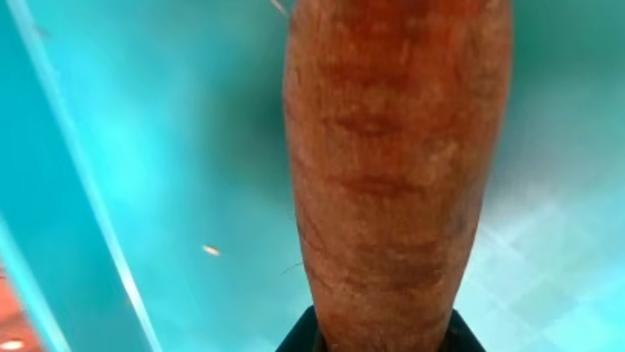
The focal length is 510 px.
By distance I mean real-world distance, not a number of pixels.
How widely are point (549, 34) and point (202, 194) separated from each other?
7.9cm

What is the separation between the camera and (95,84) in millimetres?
110

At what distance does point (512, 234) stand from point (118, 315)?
0.327ft

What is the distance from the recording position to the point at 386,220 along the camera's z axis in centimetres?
6.4

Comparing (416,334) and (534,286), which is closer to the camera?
(416,334)

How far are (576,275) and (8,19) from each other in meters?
0.128

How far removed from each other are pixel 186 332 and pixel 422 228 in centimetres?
9.6

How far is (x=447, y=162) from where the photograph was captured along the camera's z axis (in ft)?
0.198

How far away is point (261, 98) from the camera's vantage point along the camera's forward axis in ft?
0.333

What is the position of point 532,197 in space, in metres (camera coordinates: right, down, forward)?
(0.044, 0.004, 0.097)

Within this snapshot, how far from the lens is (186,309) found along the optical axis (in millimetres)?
136

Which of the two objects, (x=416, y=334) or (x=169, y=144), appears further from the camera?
(x=169, y=144)

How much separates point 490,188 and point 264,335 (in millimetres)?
71

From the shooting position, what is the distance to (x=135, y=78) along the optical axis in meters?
0.107

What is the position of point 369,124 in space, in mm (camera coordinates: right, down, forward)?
(7, -6, 59)

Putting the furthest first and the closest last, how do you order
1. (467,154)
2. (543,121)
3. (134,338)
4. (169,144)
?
(134,338)
(169,144)
(543,121)
(467,154)

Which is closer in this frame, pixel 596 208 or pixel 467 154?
pixel 467 154

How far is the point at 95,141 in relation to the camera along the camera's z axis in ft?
0.385

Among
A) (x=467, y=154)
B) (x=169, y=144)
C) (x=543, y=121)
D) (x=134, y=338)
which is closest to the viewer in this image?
(x=467, y=154)

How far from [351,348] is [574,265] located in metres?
0.057

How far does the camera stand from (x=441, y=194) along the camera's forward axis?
2.44 inches

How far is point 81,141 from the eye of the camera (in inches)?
4.65

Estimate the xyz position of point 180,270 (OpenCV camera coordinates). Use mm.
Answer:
(-32, 23, 130)
